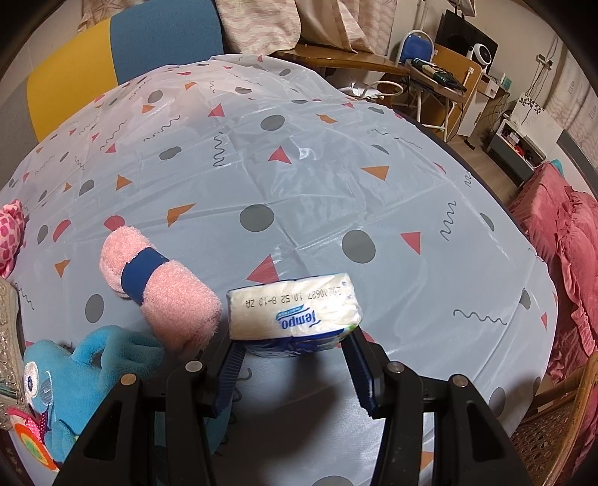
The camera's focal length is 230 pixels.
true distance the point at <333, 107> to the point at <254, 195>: 241 millimetres
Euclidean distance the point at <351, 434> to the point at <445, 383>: 85 millimetres
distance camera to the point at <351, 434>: 117 millimetres
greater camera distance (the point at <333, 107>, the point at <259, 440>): The point at <333, 107>
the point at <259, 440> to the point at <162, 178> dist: 269 millimetres
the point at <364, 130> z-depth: 286 millimetres
